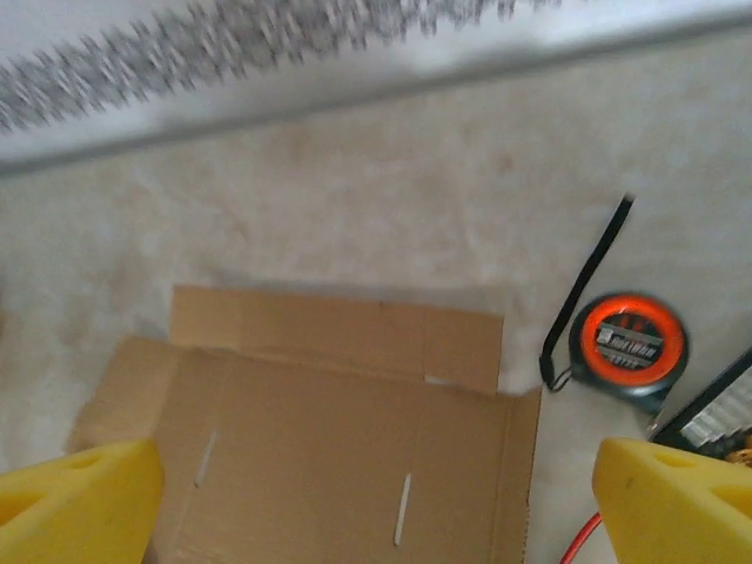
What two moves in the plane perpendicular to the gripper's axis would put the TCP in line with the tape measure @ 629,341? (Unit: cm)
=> You'd move 13cm right and 5cm down.
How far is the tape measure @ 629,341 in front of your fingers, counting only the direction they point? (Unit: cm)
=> Something like 12cm.
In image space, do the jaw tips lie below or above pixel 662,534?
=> In the image, the jaw tips are above pixel 662,534.
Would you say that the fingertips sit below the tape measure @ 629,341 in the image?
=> Yes.
